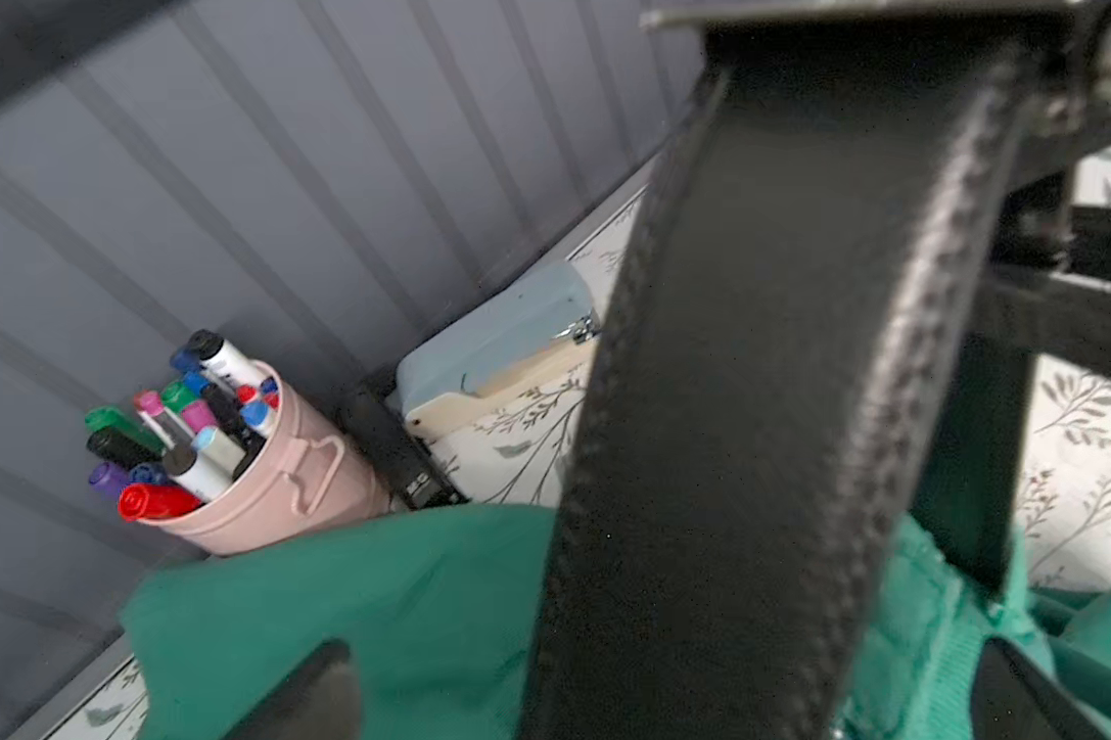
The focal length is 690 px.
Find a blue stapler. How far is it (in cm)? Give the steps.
Pixel: (524, 341)
Endpoints: (391, 397), (592, 303)
Apparent span = √((592 − 391)² + (397 − 303)²) = 222 px
Physical span ≈ 14.6 cm
Depth = focal length × physical span / apparent span = 690 × 14.6 / 222 = 45.4 cm
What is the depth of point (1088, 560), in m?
0.344
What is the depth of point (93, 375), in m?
0.393
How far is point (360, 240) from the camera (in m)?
0.472
